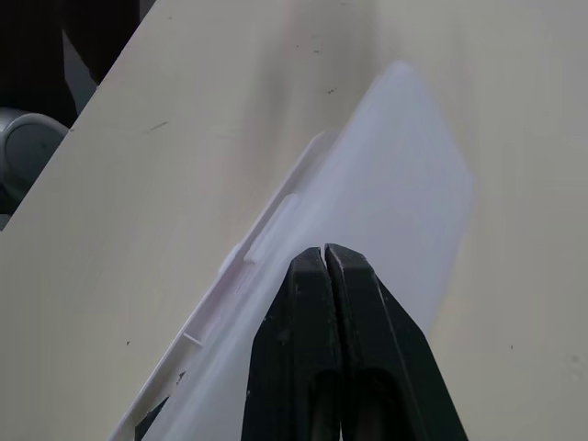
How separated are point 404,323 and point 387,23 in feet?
0.912

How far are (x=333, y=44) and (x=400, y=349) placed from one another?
24.7 centimetres

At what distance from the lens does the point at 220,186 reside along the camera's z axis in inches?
7.74

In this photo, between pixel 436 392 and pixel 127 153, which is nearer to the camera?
pixel 436 392

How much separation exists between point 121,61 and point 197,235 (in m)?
0.133

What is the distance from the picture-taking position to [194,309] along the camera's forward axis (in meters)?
0.165

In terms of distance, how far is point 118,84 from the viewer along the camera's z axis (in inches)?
8.62

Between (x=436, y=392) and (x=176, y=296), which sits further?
(x=176, y=296)

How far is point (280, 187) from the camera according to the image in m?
0.197

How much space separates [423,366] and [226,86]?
21.0cm

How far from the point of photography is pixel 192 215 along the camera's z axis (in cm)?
18.7

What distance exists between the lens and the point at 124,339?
156mm

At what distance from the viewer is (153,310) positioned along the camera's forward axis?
0.163 meters

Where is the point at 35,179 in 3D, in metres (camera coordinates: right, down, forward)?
(-0.133, -0.022, 0.188)

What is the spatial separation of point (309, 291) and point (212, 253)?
11.5 centimetres

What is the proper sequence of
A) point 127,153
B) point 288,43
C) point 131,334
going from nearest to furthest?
point 131,334
point 127,153
point 288,43

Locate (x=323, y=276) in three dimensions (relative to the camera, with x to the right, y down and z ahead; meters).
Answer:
(0.007, 0.011, 0.075)

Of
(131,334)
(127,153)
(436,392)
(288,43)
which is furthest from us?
(288,43)

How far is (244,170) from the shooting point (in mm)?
203

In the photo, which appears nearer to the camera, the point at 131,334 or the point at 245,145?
the point at 131,334

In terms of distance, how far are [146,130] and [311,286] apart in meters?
0.172

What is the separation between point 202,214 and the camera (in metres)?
0.188

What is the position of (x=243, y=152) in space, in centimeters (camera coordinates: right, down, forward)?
(-2.6, -3.9, 20.8)
